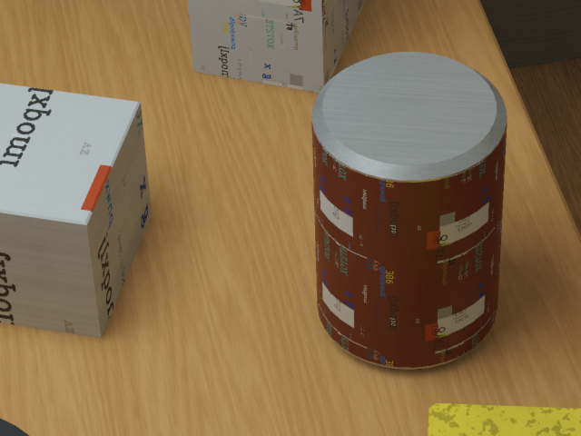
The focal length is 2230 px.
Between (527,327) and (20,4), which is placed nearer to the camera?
(527,327)

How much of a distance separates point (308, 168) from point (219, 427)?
0.155 metres

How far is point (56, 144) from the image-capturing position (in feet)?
2.954

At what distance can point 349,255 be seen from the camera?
85.7 cm

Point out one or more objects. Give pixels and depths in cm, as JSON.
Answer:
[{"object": "can", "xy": [408, 208], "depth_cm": 82.8}]

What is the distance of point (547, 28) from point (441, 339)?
160.8 centimetres

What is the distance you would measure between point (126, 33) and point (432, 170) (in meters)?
0.280

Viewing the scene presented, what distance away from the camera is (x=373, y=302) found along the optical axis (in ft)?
2.844

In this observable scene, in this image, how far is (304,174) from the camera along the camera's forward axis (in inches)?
38.60

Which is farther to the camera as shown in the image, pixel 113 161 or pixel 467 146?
pixel 113 161

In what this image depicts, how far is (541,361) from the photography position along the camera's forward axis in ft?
2.936

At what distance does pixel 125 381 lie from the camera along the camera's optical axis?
0.894 m

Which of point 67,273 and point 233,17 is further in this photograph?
point 233,17

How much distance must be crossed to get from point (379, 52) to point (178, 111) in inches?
3.97

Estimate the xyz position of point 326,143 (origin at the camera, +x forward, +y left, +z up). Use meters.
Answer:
(0.833, -0.013, 0.028)

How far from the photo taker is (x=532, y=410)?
84.0 centimetres

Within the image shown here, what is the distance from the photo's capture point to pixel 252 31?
100.6 cm

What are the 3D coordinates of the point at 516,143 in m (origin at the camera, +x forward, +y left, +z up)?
(0.992, -0.100, 0.033)
